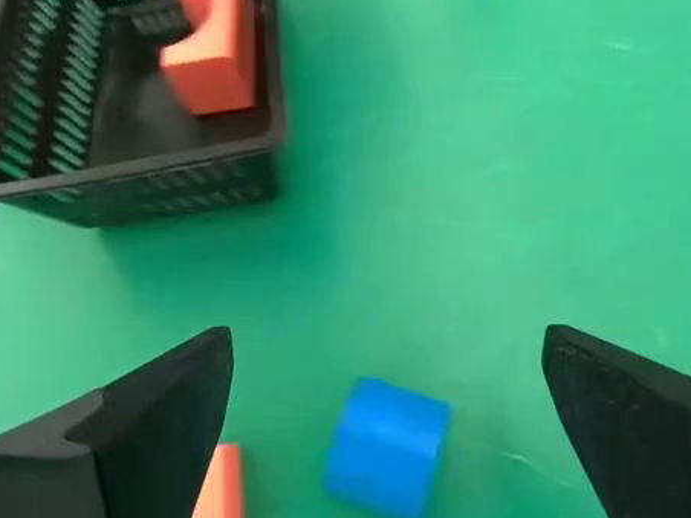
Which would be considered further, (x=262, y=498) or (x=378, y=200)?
(x=378, y=200)

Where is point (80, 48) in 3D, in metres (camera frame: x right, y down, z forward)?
(-0.123, -0.098, 0.224)

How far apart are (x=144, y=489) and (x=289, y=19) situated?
0.228 m

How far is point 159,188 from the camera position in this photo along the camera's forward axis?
166mm

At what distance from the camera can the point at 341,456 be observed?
143 mm

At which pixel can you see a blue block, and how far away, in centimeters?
[386, 446], 14.1 centimeters

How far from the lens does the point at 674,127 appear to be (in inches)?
7.31

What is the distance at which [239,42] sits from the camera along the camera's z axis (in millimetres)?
195

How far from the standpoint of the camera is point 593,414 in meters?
0.087

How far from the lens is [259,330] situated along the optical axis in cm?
18.2

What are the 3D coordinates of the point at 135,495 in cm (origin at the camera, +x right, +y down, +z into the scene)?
(-2.9, 3.2, 6.6)

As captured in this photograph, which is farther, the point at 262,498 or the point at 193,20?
the point at 193,20

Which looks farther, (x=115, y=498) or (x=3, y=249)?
(x=3, y=249)

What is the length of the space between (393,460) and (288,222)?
9.9 centimetres

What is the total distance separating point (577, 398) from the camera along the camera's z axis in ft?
0.303

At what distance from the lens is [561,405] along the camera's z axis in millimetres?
98

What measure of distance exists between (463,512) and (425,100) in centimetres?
15.6

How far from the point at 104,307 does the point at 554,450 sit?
0.561 ft
